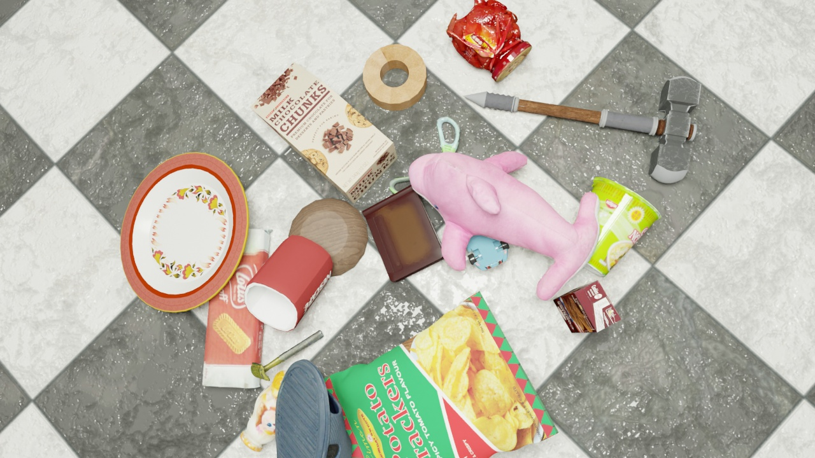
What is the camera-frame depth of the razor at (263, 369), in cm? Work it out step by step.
Edges: (251, 371), (323, 336)
Real size parallel to the image plane ≈ 10.9 cm
Size in the image = √((323 − 251)² + (371 − 336)²) = 80 px
Focal length ≈ 580 px
Distance from the camera = focal length × real size ÷ size in the image = 580 × 10.9 ÷ 80 = 79.0 cm
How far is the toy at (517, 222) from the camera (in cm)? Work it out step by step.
Edges: (407, 172), (597, 237)
Real size parallel to the image plane ≈ 25.2 cm
Size in the image = √((597 − 407)² + (237 − 172)²) = 201 px
Distance from the camera = focal length × real size ÷ size in the image = 580 × 25.2 ÷ 201 = 72.7 cm
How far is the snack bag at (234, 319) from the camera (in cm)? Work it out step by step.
Edges: (250, 229), (239, 387)
Real size parallel to the image plane ≈ 22.4 cm
Size in the image = √((250 − 239)² + (387 − 229)²) = 158 px
Distance from the camera = focal length × real size ÷ size in the image = 580 × 22.4 ÷ 158 = 82.2 cm
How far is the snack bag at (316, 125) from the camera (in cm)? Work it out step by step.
Edges: (274, 81), (379, 177)
Real size parallel to the image plane ≈ 20.6 cm
Size in the image = √((379 − 274)² + (177 − 81)²) = 142 px
Distance from the camera = focal length × real size ÷ size in the image = 580 × 20.6 ÷ 142 = 84.1 cm
